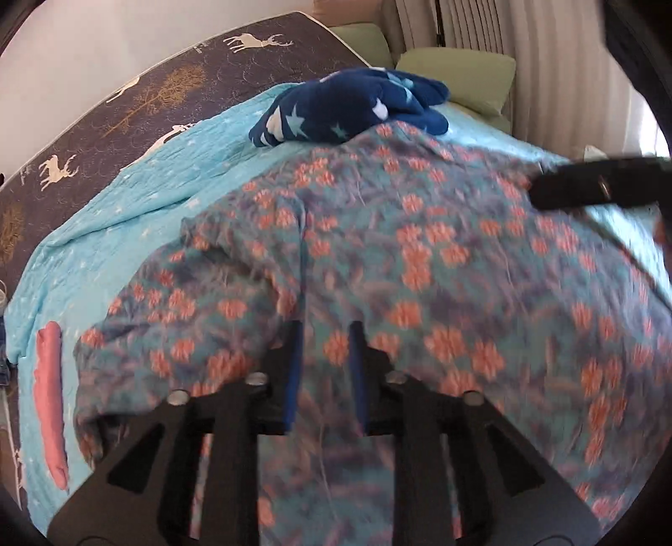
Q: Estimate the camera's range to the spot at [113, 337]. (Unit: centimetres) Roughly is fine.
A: 18 centimetres
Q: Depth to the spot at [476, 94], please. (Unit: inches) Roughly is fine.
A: 25 inches
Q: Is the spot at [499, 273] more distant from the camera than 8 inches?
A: no
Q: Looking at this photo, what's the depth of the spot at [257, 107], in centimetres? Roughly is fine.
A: 63 centimetres
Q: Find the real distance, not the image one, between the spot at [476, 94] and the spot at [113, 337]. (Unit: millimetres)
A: 1064 millimetres
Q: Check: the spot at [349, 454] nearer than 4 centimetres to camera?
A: no
